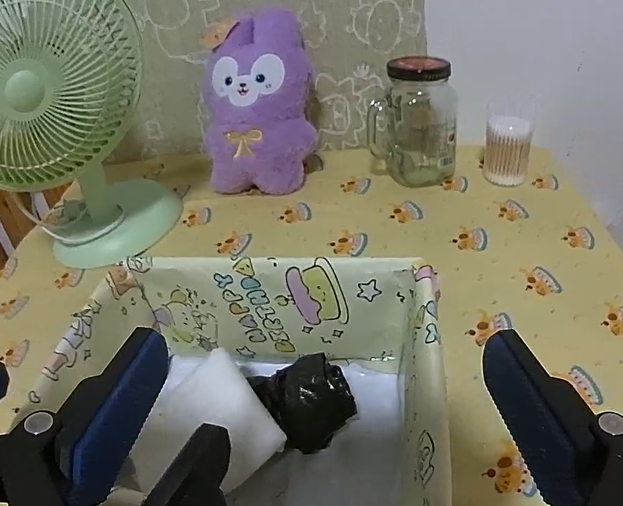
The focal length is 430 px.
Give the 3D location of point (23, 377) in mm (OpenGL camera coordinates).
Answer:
(-255, -116, -306)

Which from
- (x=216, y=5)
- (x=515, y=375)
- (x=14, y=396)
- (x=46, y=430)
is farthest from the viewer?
(x=216, y=5)

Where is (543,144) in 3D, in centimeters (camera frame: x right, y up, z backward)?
(34.4, 15.5, -55.3)

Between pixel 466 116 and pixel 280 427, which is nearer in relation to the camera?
pixel 280 427

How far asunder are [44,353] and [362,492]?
297 mm

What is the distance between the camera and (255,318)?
265mm

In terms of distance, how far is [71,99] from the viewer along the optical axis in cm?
30.5

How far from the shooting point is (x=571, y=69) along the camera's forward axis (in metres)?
0.480

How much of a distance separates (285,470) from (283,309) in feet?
0.324

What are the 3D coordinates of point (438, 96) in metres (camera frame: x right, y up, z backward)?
(0.136, 0.165, -0.421)

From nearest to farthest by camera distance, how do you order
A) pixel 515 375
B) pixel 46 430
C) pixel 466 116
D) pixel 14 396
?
pixel 46 430 → pixel 515 375 → pixel 14 396 → pixel 466 116

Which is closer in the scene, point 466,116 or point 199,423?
point 199,423

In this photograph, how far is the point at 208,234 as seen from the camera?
17.91 inches

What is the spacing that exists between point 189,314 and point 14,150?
0.221 meters

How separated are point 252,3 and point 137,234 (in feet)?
1.048

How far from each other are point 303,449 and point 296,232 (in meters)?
0.248

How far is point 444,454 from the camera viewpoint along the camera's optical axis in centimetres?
14.0

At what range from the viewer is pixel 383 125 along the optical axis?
462 millimetres

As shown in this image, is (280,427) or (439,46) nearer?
(280,427)

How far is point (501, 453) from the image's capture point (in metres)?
0.223

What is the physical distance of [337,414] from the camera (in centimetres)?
22.5

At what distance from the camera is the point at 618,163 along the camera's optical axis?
555mm
